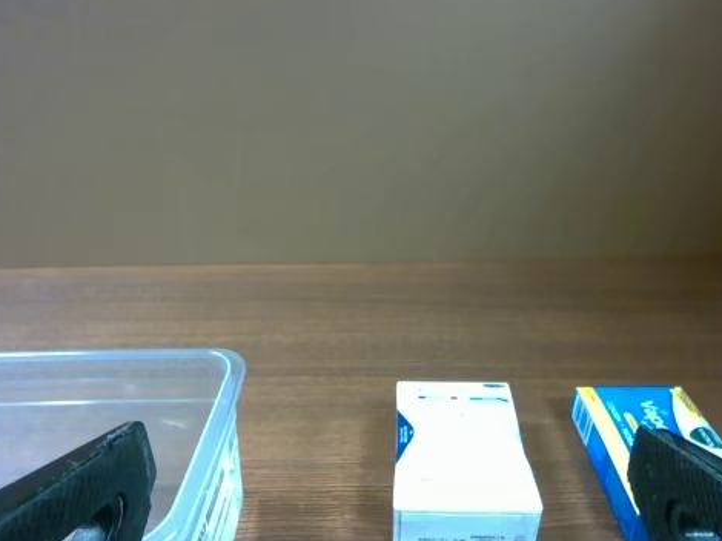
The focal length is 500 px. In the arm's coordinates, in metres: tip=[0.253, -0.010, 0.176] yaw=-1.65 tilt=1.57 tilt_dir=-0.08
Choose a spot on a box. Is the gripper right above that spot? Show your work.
Box: pixel (464, 500)
Where the gripper would land: below the picture
Error right in the picture ≈ 0.034 m
Error up in the picture ≈ 0.118 m
Picture right, in the arm's axes = (cos(yaw), sin(yaw)) = (cos(-1.65), sin(-1.65)) = (-0.079, -0.997)
Picture up, in the arm's axes = (-sin(yaw), cos(yaw)) = (0.997, -0.079)
Move = error right × picture right + error up × picture up = 0.034 × (-0.079, -0.997) + 0.118 × (0.997, -0.079) = (0.115, -0.043) m
Goal = tip + move = (0.253, -0.010) + (0.115, -0.043) = (0.368, -0.053) m
Distance to move = √(0.115² + (-0.043)²) = 0.123 m
Lined up (within 0.02 m)? 0.123 ≥ 0.02, so no
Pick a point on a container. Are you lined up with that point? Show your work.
Container: pixel (17, 406)
Where the gripper would land: below the picture
Error right in the picture ≈ -0.226 m
Error up in the picture ≈ 0.156 m
Picture right, in the arm's axes = (cos(yaw), sin(yaw)) = (cos(-1.65), sin(-1.65)) = (-0.079, -0.997)
Picture up, in the arm's axes = (-sin(yaw), cos(yaw)) = (0.997, -0.079)
Move = error right × picture right + error up × picture up = -0.226 × (-0.079, -0.997) + 0.156 × (0.997, -0.079) = (0.173, 0.213) m
Goal = tip + move = (0.253, -0.010) + (0.173, 0.213) = (0.426, 0.203) m
Distance to move = √(0.173² + 0.213²) = 0.274 m
Lined up (within 0.02 m)? 0.274 ≥ 0.02, so no
